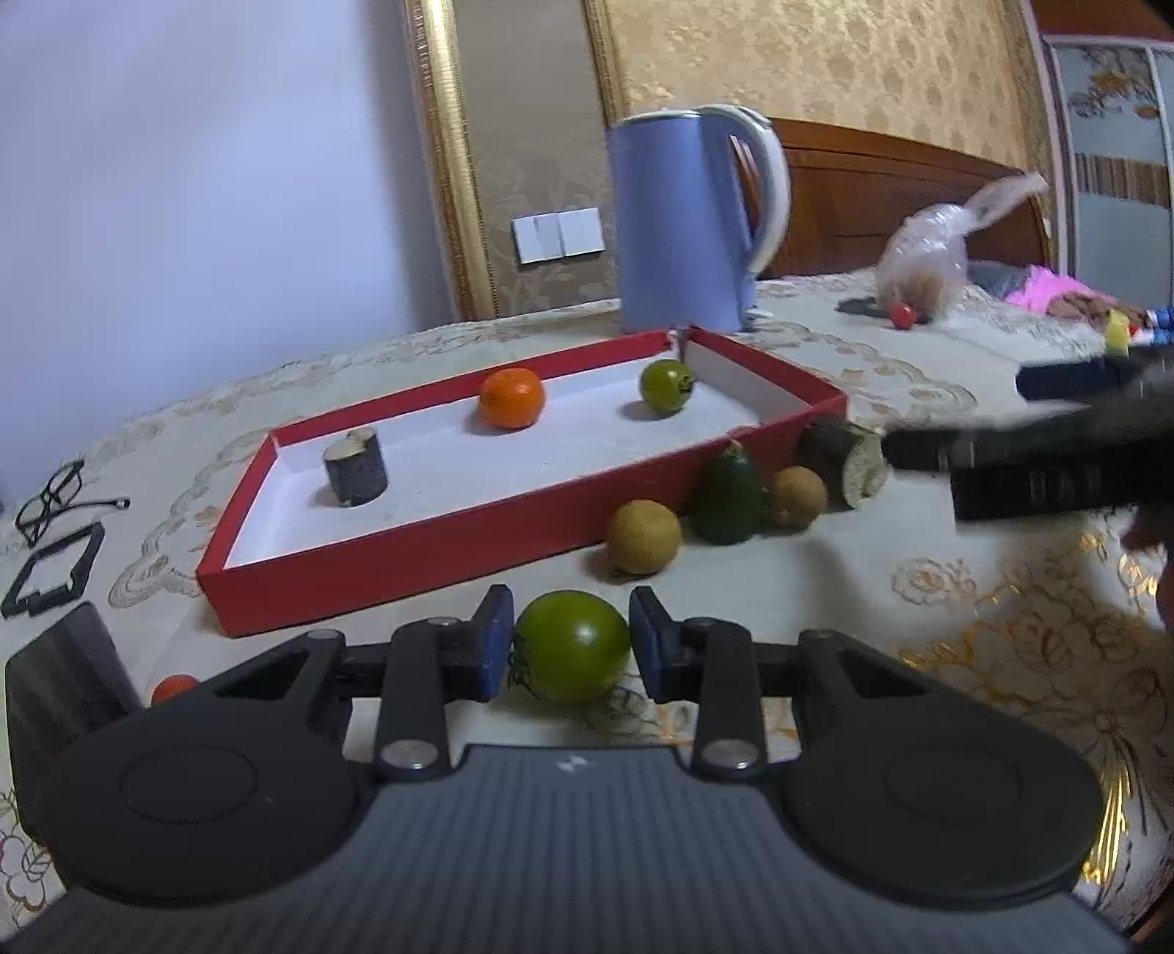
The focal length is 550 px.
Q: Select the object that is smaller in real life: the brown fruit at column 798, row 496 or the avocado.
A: the brown fruit
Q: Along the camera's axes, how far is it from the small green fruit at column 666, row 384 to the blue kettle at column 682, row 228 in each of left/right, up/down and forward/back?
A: right by 0.047 metres, up by 0.175 metres and forward by 0.147 metres
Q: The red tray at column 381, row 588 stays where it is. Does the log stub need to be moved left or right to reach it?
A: left
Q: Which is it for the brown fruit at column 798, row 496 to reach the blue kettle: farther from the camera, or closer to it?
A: farther
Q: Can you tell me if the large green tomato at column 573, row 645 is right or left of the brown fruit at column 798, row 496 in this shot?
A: left
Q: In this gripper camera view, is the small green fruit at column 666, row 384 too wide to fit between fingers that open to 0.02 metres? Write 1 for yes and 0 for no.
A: 1
